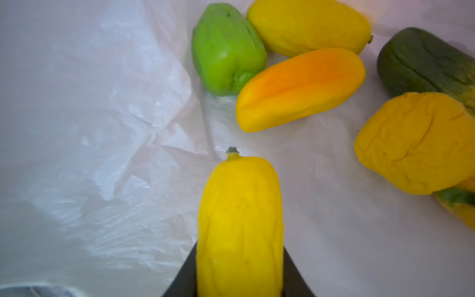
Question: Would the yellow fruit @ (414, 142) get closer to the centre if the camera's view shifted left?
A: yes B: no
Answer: B

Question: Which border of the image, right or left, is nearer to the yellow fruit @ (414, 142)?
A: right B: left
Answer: A

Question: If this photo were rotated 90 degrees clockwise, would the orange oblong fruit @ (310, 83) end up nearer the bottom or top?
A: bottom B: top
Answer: A

